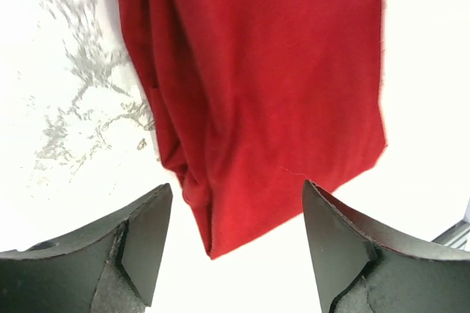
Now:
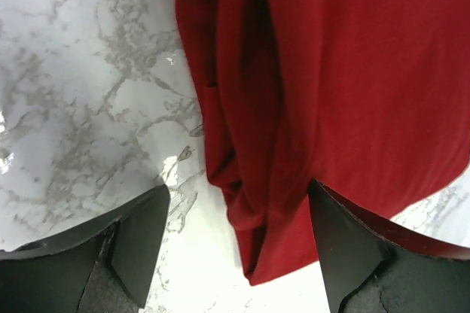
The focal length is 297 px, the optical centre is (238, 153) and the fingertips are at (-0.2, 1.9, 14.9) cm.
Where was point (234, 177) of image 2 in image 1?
[181, 161]
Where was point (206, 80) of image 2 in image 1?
[152, 85]
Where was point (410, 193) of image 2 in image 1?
[338, 170]
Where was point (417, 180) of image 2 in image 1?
[341, 159]
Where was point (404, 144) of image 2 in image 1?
[324, 128]
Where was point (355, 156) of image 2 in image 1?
[277, 137]
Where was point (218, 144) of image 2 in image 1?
[168, 135]
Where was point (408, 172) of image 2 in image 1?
[331, 151]
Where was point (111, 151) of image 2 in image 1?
[81, 143]
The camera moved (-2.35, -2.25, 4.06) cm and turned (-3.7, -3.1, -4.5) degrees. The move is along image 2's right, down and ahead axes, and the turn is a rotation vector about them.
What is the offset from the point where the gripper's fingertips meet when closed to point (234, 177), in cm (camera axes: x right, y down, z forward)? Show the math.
Same point in image 1: (181, 161)
Lens distortion: small
Corrected for the turn = (181, 161) rotated by (3.7, 3.1, 4.5) degrees = (198, 138)
Disparity in y = 138 − 177 = -39 px
Pixels from centre = 138 − 153 = -15 px
Depth = (focal length × move down − pixels from centre × move ahead) ÷ disparity = (297 × (-2.25) − (-15) × 4.06) ÷ (-39) = (-668.25 − (-60.9)) ÷ (-39) = -607.35 ÷ (-39) = 15.6 cm
Right of the camera = (x − centre x) × depth ÷ focal length = (234 − 238) × 15.6 ÷ 297 = -0.2 cm
Down from the camera = (y − centre y) × depth ÷ focal length = (177 − 153) × 15.6 ÷ 297 = 1.3 cm
From the fingertips = (right, down, depth) − fingertips = (-0.2, 1.3, 15.6) − (-0.2, 1.9, 14.9) = (0.0, -0.6, 0.7) cm
Is that point where the fingertips would close? maybe
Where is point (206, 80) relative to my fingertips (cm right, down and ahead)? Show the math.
Same point in image 1: (152, 85)
Lens distortion: small
Corrected for the turn = (152, 85) rotated by (3.7, 3.1, 4.5) degrees = (174, 60)
Disparity in x = 174 − 206 = -32 px
Pixels from centre = 174 − 238 = -64 px
Depth = (focal length × move right − pixels from centre × move ahead) ÷ disparity = (297 × (-2.35) − (-64) × 4.06) ÷ (-32) = (-697.95 − (-259.84)) ÷ (-32) = -438.11 ÷ (-32) = 13.7 cm
Right of the camera = (x − centre x) × depth ÷ focal length = (206 − 238) × 13.7 ÷ 297 = -1.5 cm
Down from the camera = (y − centre y) × depth ÷ focal length = (80 − 153) × 13.7 ÷ 297 = -3.4 cm
From the fingertips = (right, down, depth) − fingertips = (-1.5, -3.4, 13.7) − (-0.2, 1.9, 14.9) = (-1.3, -5.3, -1.2) cm
Is that point where the fingertips would close? no
